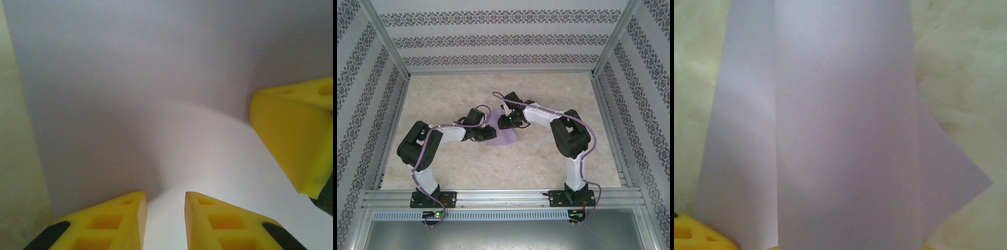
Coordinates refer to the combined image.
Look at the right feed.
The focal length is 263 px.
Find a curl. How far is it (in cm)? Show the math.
Location: (842, 128)
Opposite edges: (777, 155), (917, 153)
Size in the image = sqrt((917 - 777)**2 + (155 - 153)**2) = 140 px
True size ~ 3.3 cm
Depth = focal length * true size / size in the image = 263 * 3.3 / 140 = 6.2 cm
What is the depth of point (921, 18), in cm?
9.4
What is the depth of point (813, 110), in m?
0.06
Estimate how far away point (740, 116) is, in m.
0.13
